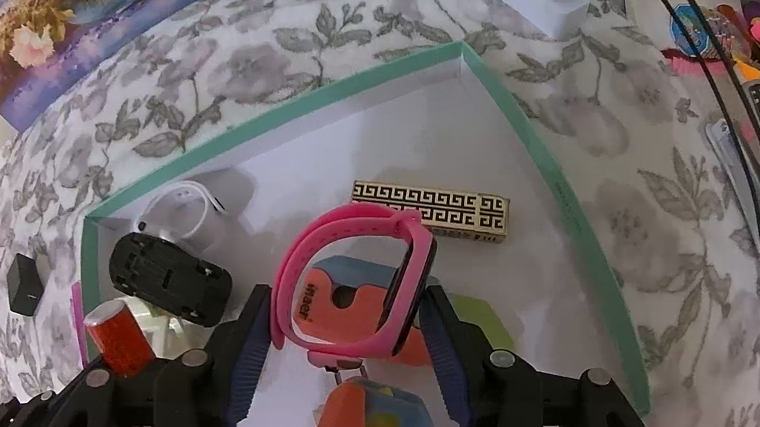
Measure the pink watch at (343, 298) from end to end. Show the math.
Physical span ≈ 6.1 cm
Edge pixels: (321, 366), (375, 204)
Span in pixels = sqrt((375 - 321)^2 + (366 - 204)^2) = 171 px
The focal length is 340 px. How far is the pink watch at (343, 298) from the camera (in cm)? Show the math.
Distance from the camera = focal length * physical span / span in pixels = 340 * 6.1 / 171 = 12.1 cm
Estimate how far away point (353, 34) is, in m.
0.24
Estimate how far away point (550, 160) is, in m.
0.15
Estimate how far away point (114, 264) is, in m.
0.16
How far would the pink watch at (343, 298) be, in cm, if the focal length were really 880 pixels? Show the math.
Distance from the camera = focal length * physical span / span in pixels = 880 * 6.1 / 171 = 31.4 cm
